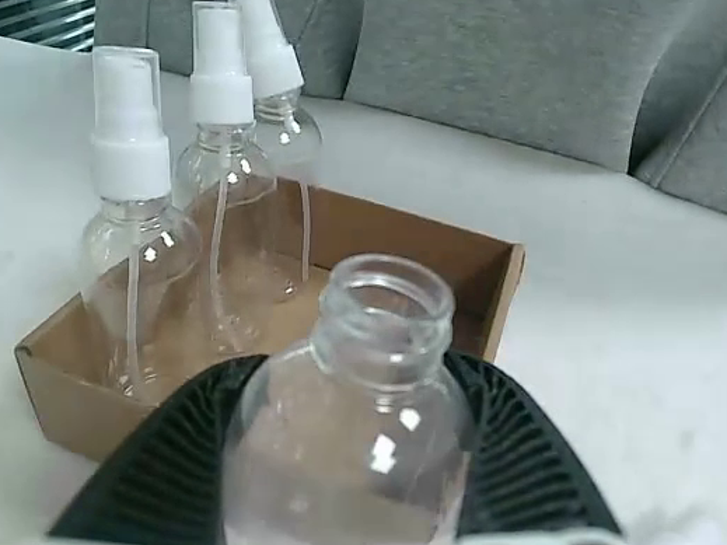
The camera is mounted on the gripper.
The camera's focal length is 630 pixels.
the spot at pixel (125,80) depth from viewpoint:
18.7 centimeters
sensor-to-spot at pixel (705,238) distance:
47.7 centimeters
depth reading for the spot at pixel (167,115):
52.6 centimeters
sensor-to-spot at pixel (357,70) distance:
52.4 centimeters
